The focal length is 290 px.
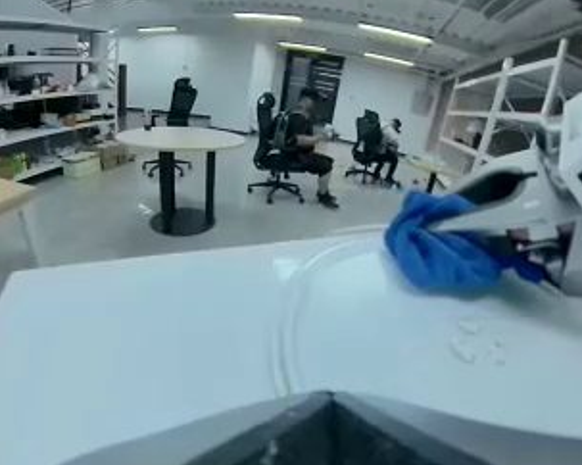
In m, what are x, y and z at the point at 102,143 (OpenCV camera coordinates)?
(-2.607, -1.250, 3.597)

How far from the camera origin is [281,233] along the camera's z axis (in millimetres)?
2520

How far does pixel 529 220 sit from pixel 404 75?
5972 mm

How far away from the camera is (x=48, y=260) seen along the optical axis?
1.704 m

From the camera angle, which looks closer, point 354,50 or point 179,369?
point 179,369

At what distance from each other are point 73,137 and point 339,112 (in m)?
4.578

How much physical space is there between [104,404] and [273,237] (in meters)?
2.336

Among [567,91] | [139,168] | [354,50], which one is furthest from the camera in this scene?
[354,50]

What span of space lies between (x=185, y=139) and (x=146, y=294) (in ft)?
7.010

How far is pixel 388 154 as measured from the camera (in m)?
4.178

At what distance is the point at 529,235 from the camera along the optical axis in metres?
0.156

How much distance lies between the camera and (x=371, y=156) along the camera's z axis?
4.156m

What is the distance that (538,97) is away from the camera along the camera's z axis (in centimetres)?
232.9

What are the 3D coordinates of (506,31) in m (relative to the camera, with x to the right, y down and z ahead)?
(2.888, -2.858, 2.922)

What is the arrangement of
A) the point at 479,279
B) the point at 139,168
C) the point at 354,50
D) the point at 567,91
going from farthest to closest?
the point at 354,50, the point at 139,168, the point at 567,91, the point at 479,279

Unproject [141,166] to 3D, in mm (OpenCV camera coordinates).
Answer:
(-2040, -912, 3704)

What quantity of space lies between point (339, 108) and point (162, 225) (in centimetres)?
448.5

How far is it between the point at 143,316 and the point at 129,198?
304.0 centimetres

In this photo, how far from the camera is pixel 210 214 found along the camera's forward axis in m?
2.428

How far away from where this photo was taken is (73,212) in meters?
2.339

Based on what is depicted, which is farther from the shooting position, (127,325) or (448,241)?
(448,241)

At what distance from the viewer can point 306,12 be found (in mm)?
4367

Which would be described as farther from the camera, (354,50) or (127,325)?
(354,50)
